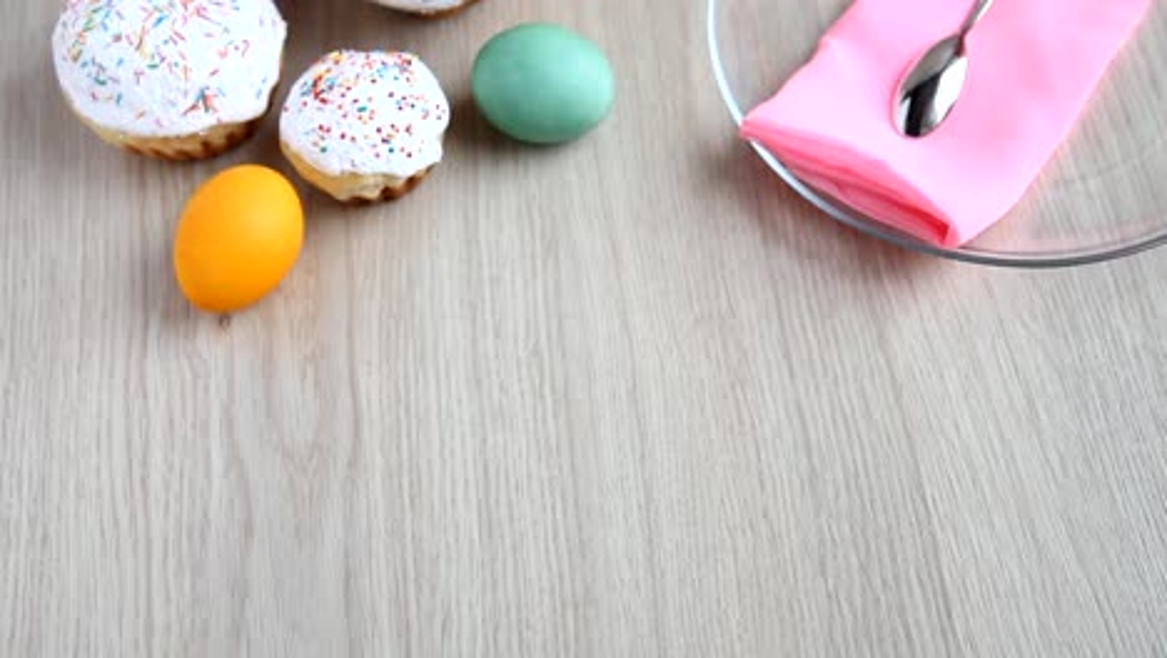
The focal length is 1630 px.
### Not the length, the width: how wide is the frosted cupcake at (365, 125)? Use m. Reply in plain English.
The real width of the frosted cupcake at (365, 125) is roughly 0.06 m.

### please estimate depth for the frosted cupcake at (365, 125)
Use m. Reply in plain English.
The frosted cupcake at (365, 125) sits 0.62 m from the camera.

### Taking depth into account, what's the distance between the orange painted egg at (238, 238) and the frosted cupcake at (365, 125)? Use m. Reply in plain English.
The distance from the orange painted egg at (238, 238) to the frosted cupcake at (365, 125) is 0.06 m.

